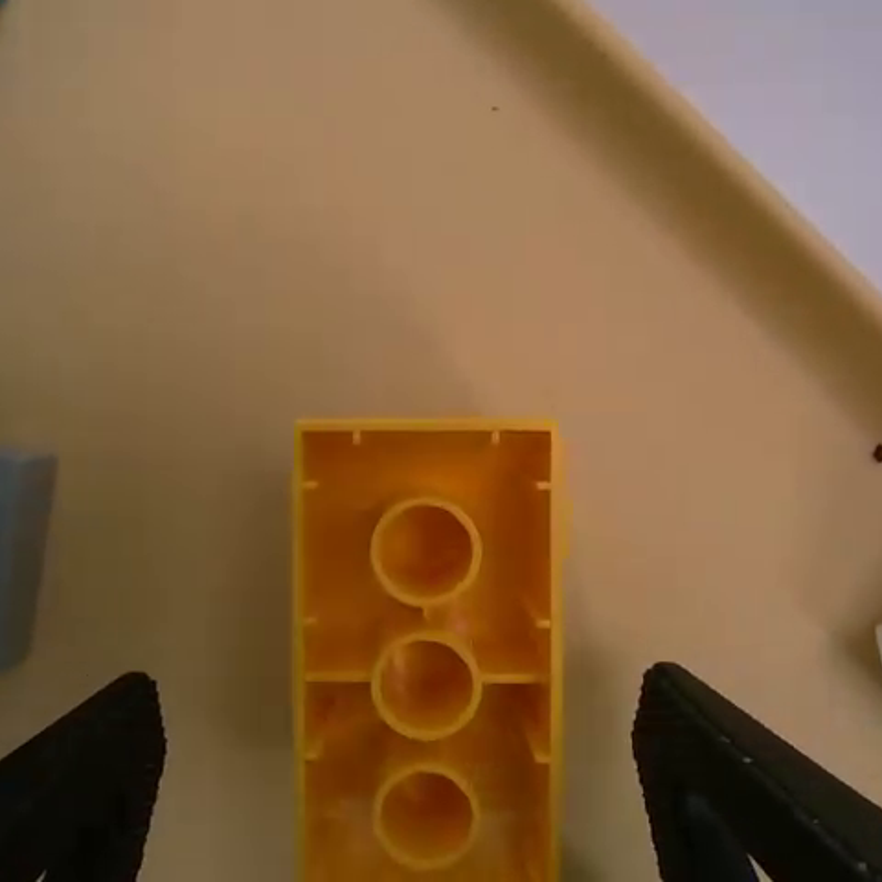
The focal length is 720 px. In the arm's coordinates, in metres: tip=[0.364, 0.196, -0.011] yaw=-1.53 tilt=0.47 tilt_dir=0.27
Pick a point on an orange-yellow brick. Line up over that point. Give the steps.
Orange-yellow brick: pixel (427, 550)
Where the gripper would land: (401, 708)
Offset right in the image ≈ 0.004 m
Offset up in the image ≈ 0.022 m
Image right, in the arm's axes = (cos(yaw), sin(yaw)) = (cos(-1.53), sin(-1.53)) = (0.041, -0.999)
Image up, in the arm's axes = (-sin(yaw), cos(yaw)) = (0.999, 0.041)
Move = offset right × image right + offset up × image up = 0.004 × (0.041, -0.999) + 0.022 × (0.999, 0.041) = (0.022, -0.003) m
Target = tip + move = (0.364, 0.196) + (0.022, -0.003) = (0.386, 0.193) m
Distance to move = √(0.022² + (-0.003)²) = 0.022 m
Lined up to begin with (within 0.02 m)? 0.022 ≥ 0.02, so no
